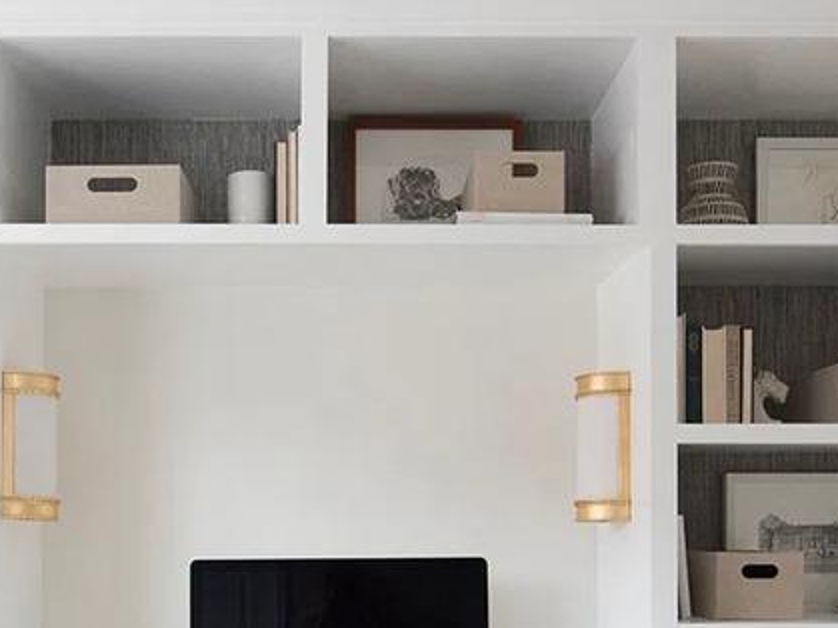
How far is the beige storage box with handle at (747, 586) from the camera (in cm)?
277.9
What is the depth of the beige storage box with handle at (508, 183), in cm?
275.6
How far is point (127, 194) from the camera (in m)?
2.738
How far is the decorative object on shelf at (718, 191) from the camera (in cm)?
284.6
